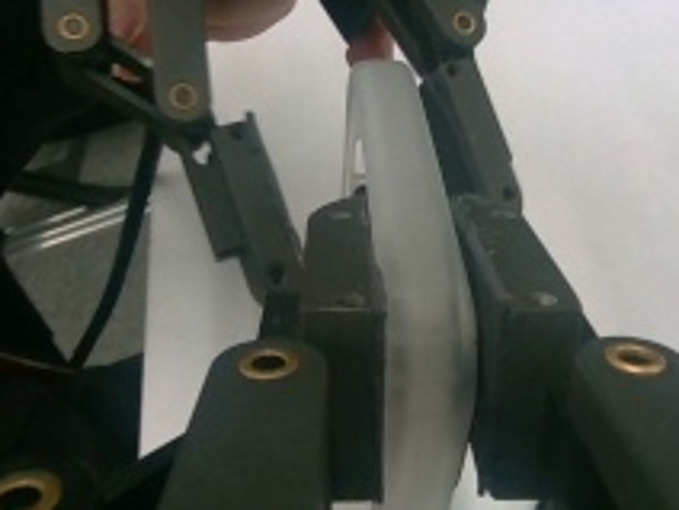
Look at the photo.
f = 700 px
the spot at pixel (x=296, y=351)/the spot at pixel (x=600, y=251) closer to camera: The spot at pixel (x=296, y=351)
the spot at pixel (x=645, y=441)/the spot at pixel (x=616, y=97) closer to camera: The spot at pixel (x=645, y=441)
the spot at pixel (x=299, y=133)/the spot at pixel (x=600, y=482) closer to camera: The spot at pixel (x=600, y=482)
the spot at pixel (x=507, y=4) z distance from camera: 15.4 in
direct distance the spot at pixel (x=507, y=4)–the spot at pixel (x=299, y=133): 5.4 in
